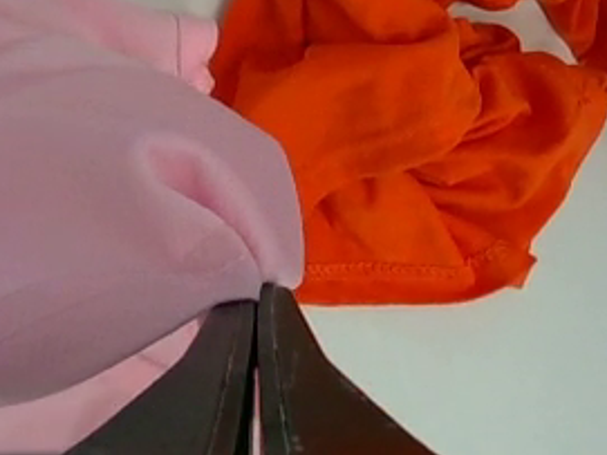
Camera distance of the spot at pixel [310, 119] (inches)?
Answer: 12
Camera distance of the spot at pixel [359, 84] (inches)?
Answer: 12
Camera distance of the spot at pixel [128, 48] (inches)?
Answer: 12
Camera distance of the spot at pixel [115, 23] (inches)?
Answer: 11
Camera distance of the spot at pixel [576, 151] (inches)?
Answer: 14
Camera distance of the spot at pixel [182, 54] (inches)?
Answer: 12
